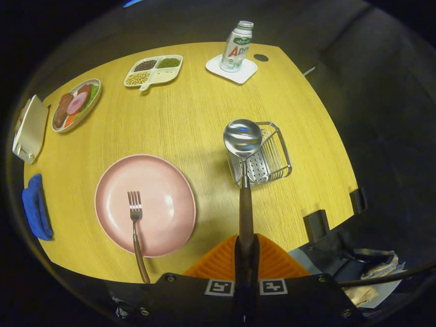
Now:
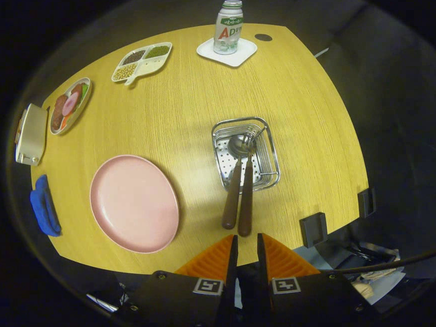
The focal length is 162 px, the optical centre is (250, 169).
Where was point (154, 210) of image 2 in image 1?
[167, 210]
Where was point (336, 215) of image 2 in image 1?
[334, 212]
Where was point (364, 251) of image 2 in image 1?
[360, 255]
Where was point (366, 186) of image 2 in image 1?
[355, 187]
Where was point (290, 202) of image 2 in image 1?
[294, 200]
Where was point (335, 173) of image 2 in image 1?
[328, 175]
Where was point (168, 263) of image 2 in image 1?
[176, 265]
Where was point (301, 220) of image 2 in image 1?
[304, 217]
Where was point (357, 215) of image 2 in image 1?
[351, 212]
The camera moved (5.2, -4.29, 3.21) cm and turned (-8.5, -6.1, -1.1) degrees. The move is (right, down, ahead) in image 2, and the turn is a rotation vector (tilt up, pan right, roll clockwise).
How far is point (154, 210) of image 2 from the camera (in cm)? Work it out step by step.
In image 1: (167, 210)
Lens distortion: too large to triangulate
Estimated depth ≈ 24.7 cm
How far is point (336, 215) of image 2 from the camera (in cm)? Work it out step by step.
In image 1: (334, 212)
Lens distortion: too large to triangulate
Estimated depth ≈ 32.4 cm
